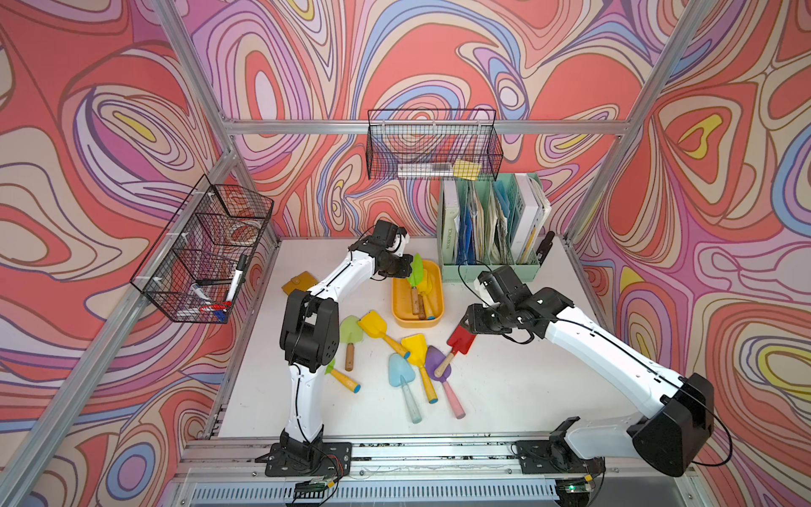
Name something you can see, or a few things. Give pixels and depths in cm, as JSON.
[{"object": "black stapler", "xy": [546, 244], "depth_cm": 117.1}, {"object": "white book in organizer", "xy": [532, 221], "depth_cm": 98.6}]
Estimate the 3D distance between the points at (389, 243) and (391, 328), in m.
0.311
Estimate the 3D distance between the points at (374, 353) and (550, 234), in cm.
78.0
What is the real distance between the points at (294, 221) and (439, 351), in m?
0.743
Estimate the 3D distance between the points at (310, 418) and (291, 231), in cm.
81.0
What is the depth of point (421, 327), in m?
0.975
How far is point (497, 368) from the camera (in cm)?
89.5
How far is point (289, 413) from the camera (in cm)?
62.8
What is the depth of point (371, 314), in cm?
101.0
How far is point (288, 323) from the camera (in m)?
0.558
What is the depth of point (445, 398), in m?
0.841
